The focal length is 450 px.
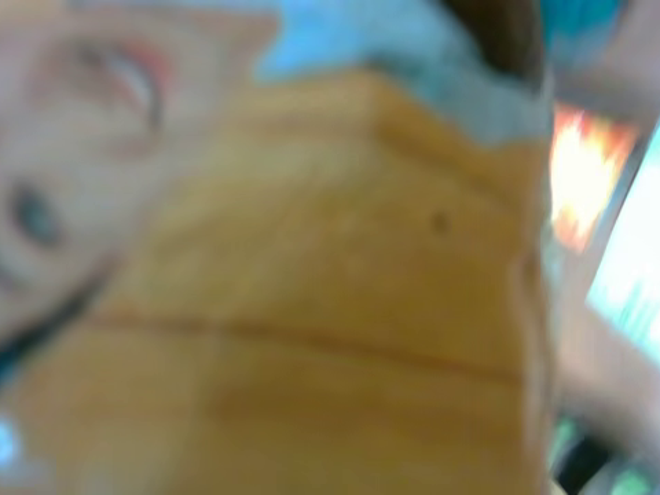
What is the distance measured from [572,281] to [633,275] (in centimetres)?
5.6

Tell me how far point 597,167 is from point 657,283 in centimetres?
8.5

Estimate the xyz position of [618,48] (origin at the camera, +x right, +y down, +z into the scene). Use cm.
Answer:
(14.9, -10.3, 21.8)

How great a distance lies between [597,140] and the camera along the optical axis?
25.4cm

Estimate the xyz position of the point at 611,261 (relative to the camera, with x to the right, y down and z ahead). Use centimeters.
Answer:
(19.3, 1.0, 29.2)

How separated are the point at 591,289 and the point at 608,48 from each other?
177 mm

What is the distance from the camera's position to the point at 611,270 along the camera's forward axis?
296 millimetres

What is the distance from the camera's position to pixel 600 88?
0.776 feet

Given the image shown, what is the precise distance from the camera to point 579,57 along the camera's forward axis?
238 millimetres

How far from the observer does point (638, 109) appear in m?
0.224

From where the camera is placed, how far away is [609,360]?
0.342 metres

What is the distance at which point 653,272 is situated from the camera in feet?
0.875

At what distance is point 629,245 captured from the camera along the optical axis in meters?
0.272

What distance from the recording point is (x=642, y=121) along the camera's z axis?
225 mm

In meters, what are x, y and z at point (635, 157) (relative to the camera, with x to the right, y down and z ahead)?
(0.173, -0.051, 0.238)

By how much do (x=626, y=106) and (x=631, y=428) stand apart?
11.06 inches

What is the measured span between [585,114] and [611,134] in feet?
0.062
